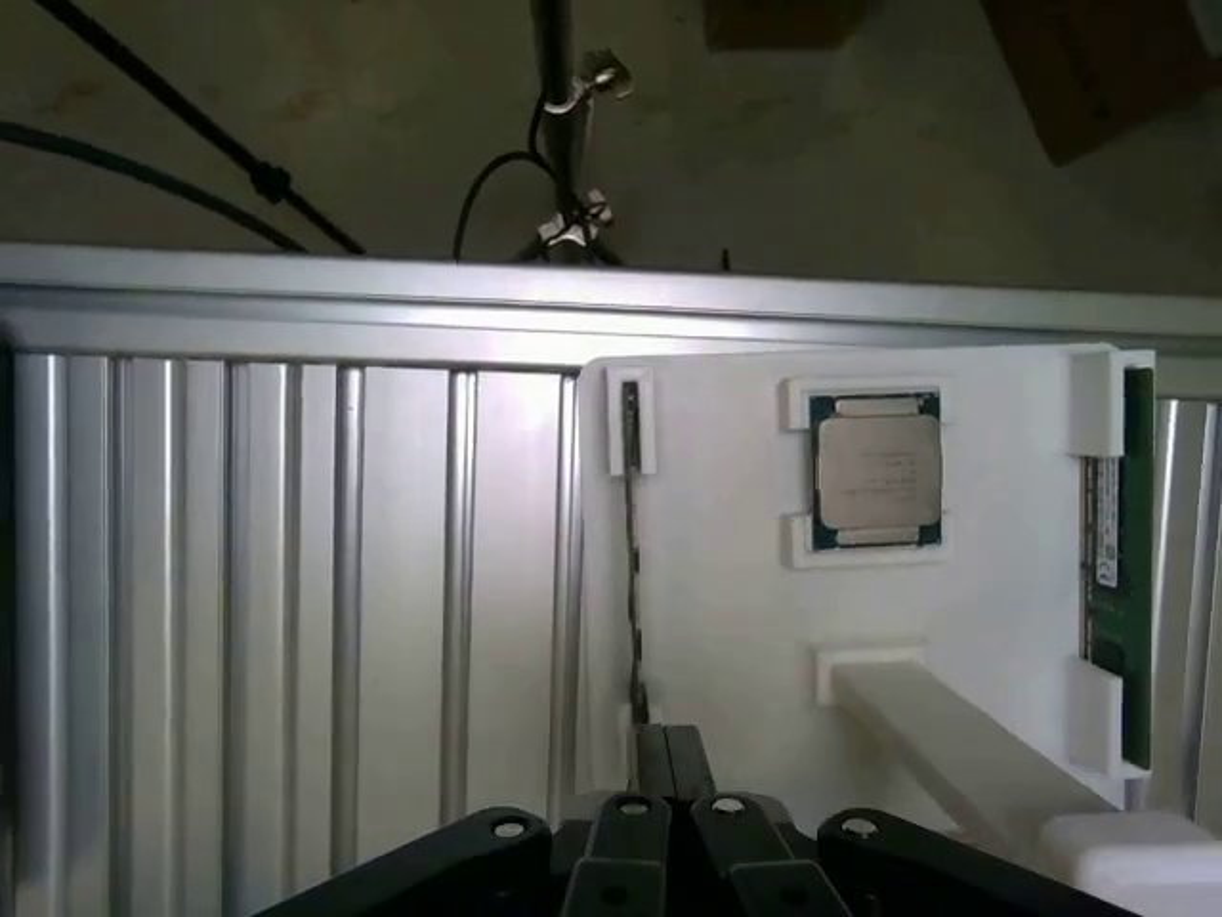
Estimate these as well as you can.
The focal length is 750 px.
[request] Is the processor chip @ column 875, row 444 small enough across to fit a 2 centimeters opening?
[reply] nope
